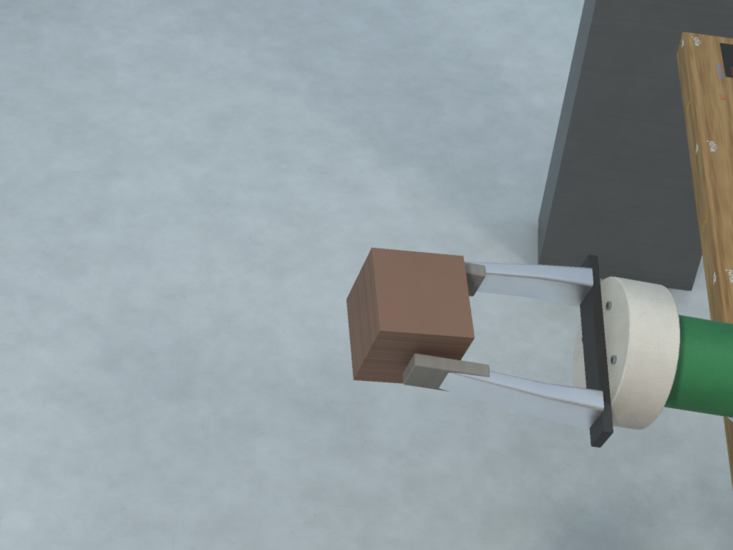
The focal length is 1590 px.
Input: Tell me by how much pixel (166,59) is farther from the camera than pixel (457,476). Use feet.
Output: 2.5ft.
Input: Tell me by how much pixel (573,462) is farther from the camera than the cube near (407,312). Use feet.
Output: 4.6ft.
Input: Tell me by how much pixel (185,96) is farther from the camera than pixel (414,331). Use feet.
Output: 6.7ft.
